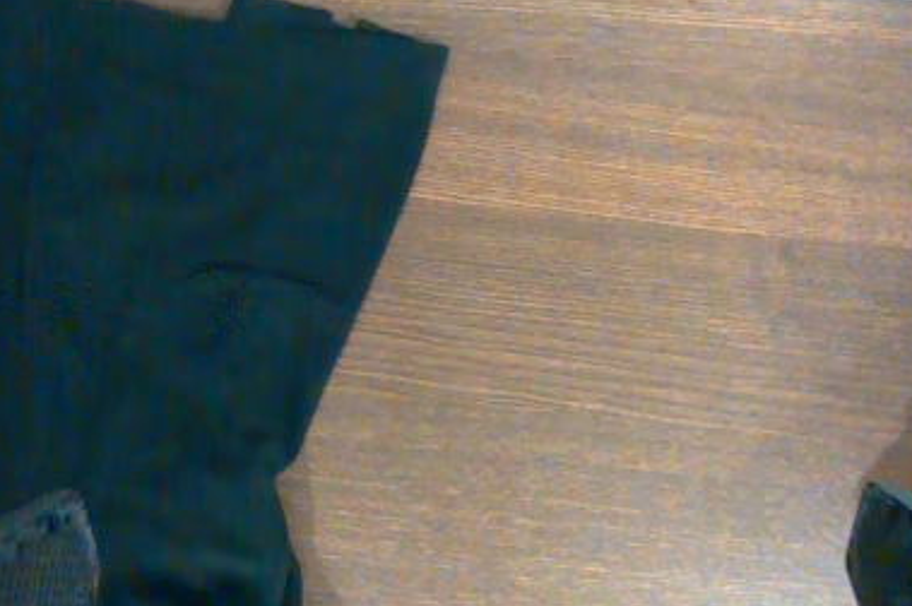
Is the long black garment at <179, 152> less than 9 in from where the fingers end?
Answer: no
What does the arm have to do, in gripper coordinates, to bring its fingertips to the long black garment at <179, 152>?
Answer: left: 6.3 in / down: 2.6 in / forward: 12.9 in
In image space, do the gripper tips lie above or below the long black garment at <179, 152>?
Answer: below
